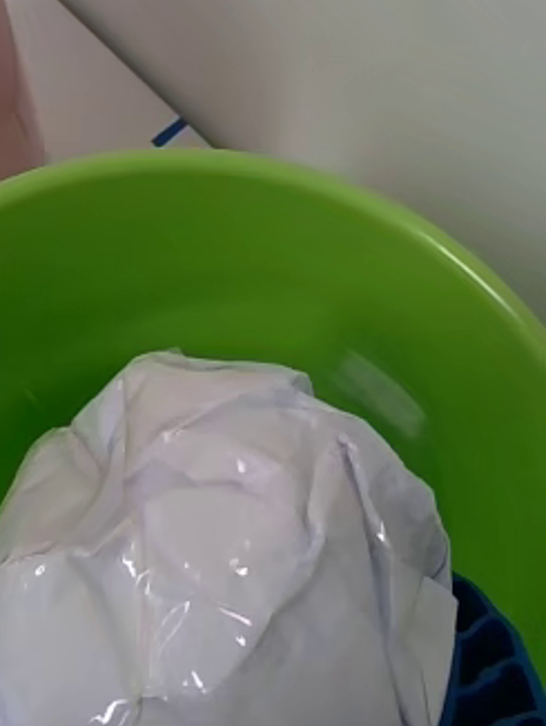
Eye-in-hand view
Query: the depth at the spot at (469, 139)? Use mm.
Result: The z-distance from the camera to the spot at (469, 139) is 285 millimeters.
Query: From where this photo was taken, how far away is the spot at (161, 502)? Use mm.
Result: The distance from the camera to the spot at (161, 502) is 101 millimeters.
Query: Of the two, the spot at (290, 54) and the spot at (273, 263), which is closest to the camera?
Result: The nearer to the camera, of the spot at (290, 54) and the spot at (273, 263), is the spot at (273, 263).
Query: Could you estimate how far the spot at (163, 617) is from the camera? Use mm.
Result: From where the picture was taken, the spot at (163, 617) is about 93 millimeters away.
